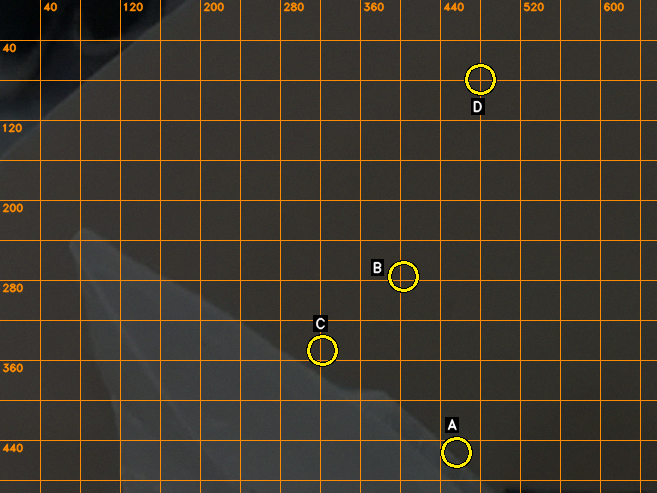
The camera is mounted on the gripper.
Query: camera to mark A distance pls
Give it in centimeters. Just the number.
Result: 38.6
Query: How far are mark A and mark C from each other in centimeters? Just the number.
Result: 8.0
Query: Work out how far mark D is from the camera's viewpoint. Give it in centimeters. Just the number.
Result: 43.5
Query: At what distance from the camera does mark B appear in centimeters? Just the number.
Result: 40.4
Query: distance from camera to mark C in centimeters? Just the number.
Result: 39.1
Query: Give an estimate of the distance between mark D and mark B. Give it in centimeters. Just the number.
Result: 11.6
